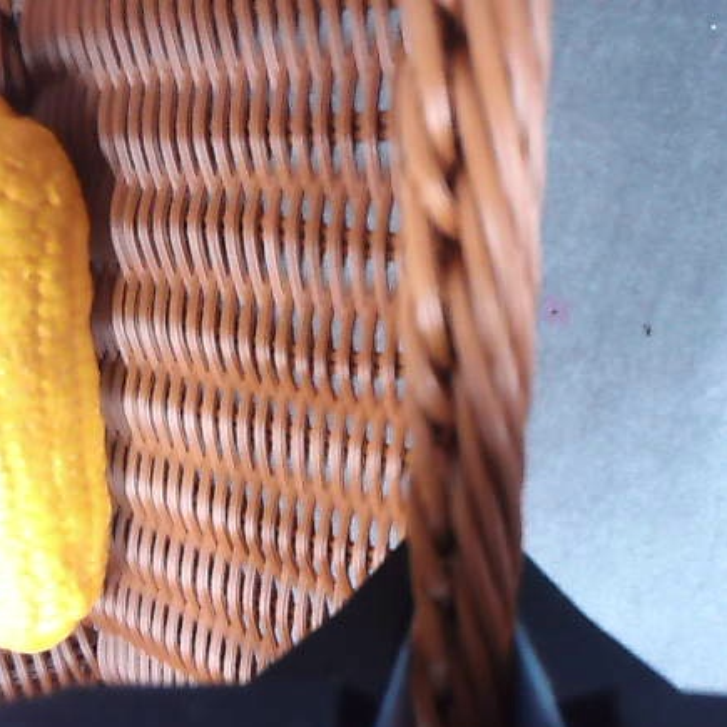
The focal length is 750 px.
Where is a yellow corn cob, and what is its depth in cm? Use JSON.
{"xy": [10, 358], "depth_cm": 18.4}
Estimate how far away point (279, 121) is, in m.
0.17
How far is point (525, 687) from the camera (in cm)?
8.3
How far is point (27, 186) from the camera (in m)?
0.18
